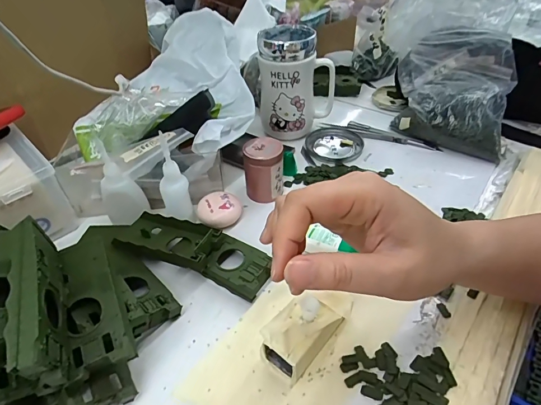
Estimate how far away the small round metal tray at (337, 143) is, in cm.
52.8
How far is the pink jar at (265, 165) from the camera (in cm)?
43.3
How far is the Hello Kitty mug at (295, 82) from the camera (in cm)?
50.9
